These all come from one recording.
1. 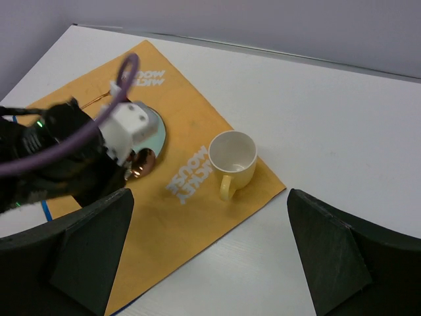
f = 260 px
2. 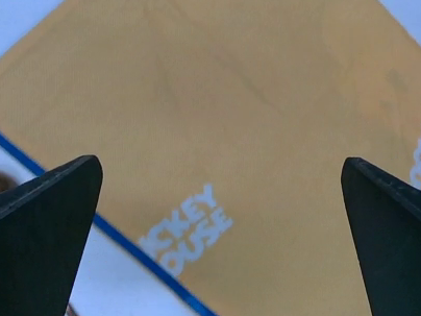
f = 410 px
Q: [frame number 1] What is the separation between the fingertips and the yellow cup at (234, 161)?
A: 36.3 cm.
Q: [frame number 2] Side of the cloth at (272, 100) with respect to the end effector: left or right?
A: Right.
